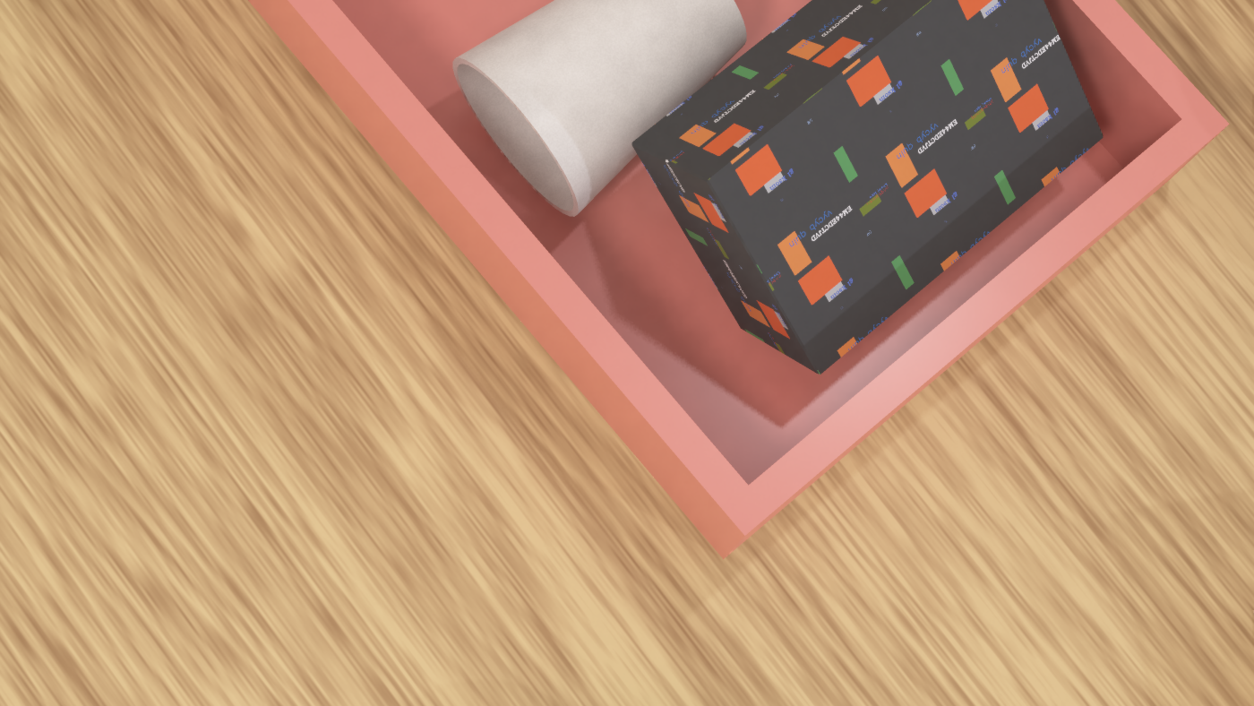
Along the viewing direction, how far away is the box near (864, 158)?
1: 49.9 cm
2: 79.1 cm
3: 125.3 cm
2
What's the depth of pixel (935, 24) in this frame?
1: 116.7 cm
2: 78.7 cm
2
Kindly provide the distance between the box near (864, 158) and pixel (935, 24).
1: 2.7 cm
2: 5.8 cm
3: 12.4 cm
2
